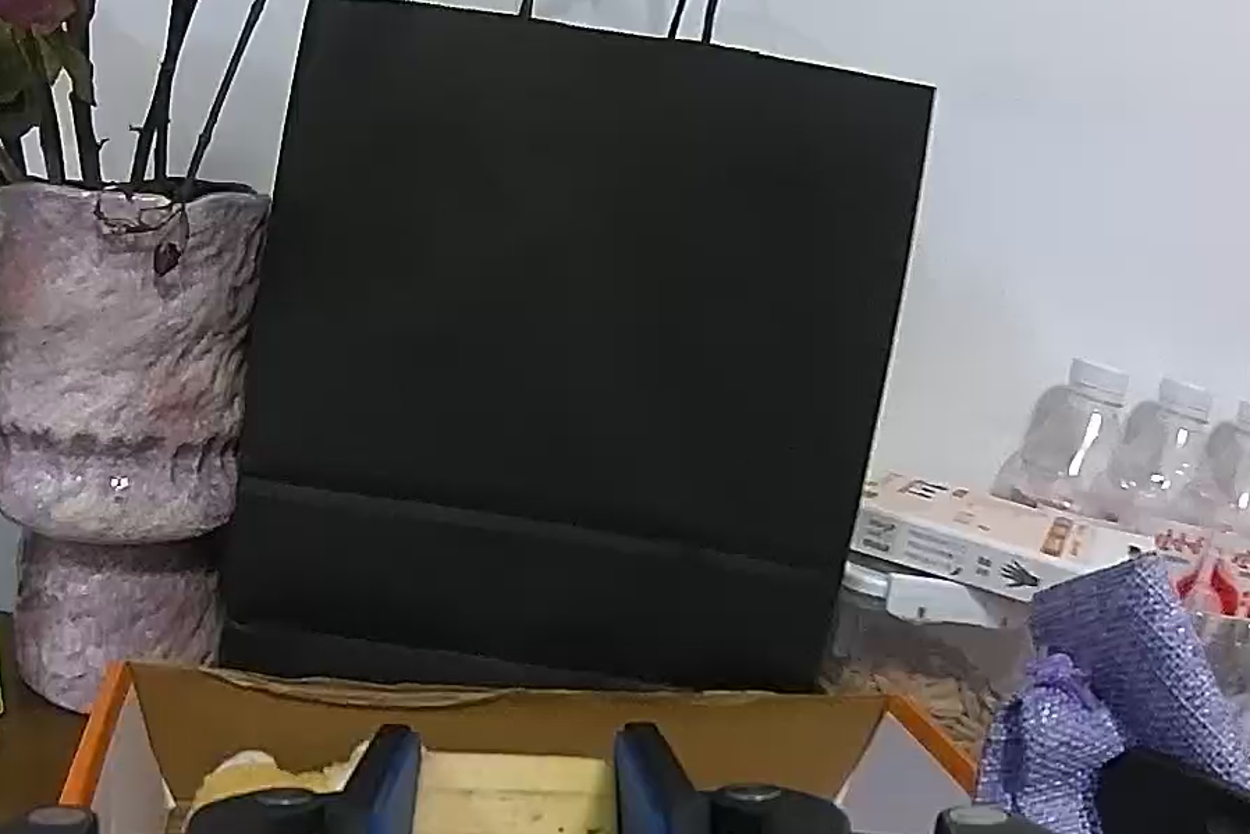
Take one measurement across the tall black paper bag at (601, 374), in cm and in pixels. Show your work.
Actual span ≈ 24.7 cm
Edges: (254, 325), (875, 413)
Apparent span = sqrt((875 - 254)^2 + (413 - 325)^2) = 627 px
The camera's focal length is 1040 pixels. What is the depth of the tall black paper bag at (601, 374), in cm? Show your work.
Depth = focal length * actual span / apparent span = 1040 * 24.7 / 627 = 41.0 cm
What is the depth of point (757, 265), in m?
0.381
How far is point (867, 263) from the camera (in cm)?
37.3
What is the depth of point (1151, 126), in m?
0.461
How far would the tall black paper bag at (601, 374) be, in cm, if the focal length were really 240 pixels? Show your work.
Depth = focal length * actual span / apparent span = 240 * 24.7 / 627 = 9.5 cm
